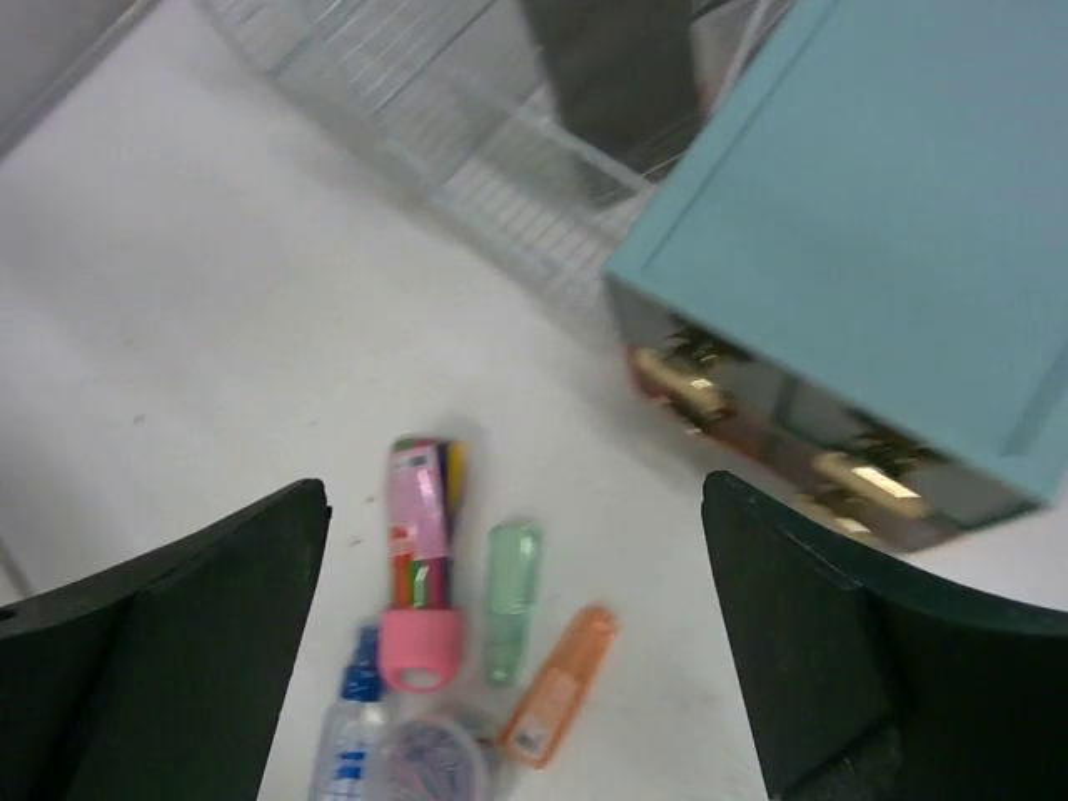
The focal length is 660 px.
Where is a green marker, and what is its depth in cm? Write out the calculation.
Location: (513, 541)
Endpoints: (508, 685), (516, 523)
Apparent span = √((516 - 508)² + (685 - 523)²) = 162 px
Physical span ≈ 8.4 cm
Depth = focal length · physical span / apparent span = 660 · 8.4 / 162 = 34.2 cm
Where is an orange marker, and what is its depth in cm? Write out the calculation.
Location: (551, 705)
Endpoints: (517, 760), (608, 612)
Apparent span = √((608 - 517)² + (760 - 612)²) = 174 px
Physical span ≈ 8.5 cm
Depth = focal length · physical span / apparent span = 660 · 8.5 / 174 = 32.2 cm
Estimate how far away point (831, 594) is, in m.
0.085
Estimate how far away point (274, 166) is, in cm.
52.2
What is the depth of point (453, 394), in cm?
41.6
